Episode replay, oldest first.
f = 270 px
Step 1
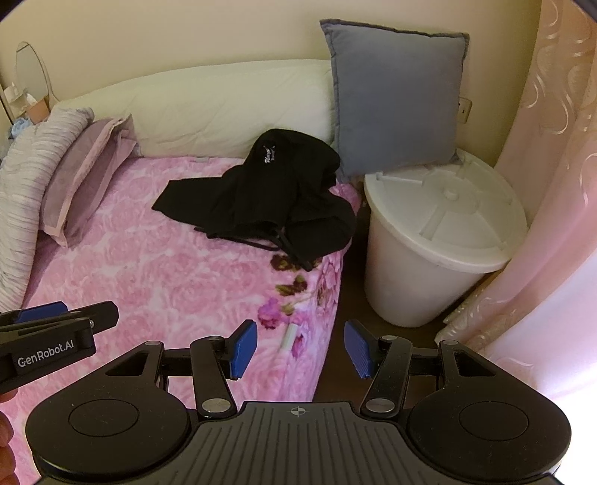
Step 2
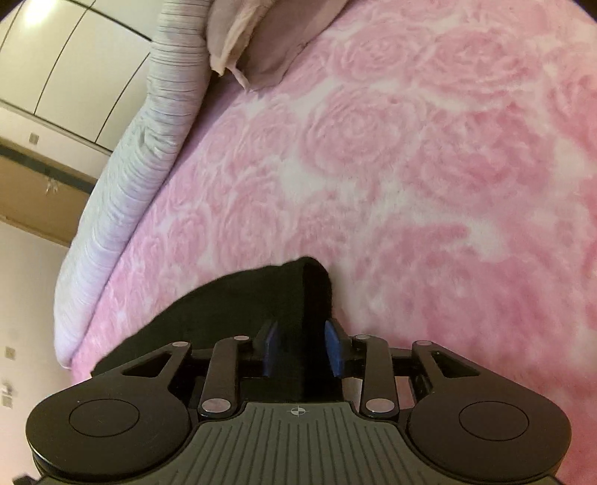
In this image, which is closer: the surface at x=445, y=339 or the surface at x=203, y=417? The surface at x=203, y=417.
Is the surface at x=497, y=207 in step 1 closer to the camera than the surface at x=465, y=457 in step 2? Nope.
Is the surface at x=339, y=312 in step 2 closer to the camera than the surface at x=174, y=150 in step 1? Yep.
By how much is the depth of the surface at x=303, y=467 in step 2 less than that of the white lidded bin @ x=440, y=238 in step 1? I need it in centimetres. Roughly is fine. 53 centimetres.
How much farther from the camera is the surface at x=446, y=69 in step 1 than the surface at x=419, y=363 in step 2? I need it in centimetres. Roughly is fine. 43 centimetres.
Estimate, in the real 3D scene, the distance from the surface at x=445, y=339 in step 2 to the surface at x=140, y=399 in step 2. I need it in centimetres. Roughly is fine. ~12 centimetres.
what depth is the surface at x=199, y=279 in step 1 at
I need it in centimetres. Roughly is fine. ~58 centimetres.
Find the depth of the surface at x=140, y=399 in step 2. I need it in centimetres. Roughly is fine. ~5 centimetres.
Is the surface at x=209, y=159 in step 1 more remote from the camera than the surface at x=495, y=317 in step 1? Yep.
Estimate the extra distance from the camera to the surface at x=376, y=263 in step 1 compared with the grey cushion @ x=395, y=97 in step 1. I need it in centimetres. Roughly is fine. ~25 centimetres.
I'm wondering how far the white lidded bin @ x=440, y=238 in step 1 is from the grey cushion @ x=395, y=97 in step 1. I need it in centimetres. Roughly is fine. ~35 centimetres.
